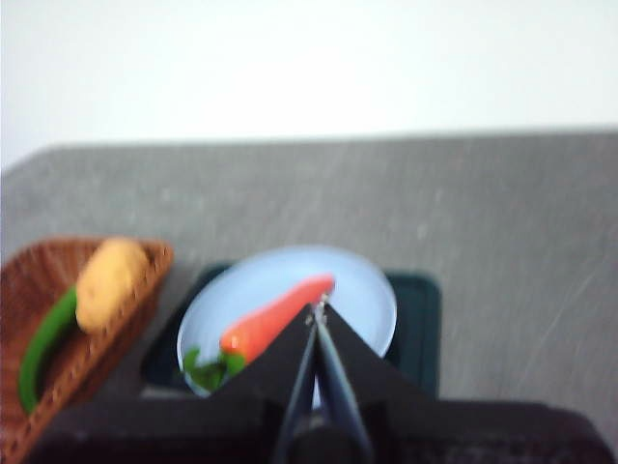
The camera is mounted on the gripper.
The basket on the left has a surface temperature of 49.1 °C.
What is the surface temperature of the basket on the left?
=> The basket's surface temperature is 49.1 °C.
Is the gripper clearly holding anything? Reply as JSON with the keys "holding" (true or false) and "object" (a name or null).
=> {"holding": false, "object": null}
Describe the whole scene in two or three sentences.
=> A pale blue plate sits on a dark tray on a grey surface, with an orange-red, carrot-like item with a green leafy end on it. To the left is a brown basket holding a rounded yellow-orange item and a long green one. A dark gripper reaches in from the bottom of the view, and the background is bright white.
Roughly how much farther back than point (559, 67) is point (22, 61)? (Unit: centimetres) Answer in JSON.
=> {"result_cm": 22.6}
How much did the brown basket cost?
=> Can't tell from the photo.
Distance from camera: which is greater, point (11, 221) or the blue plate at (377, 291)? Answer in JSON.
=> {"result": "point (11, 221)"}
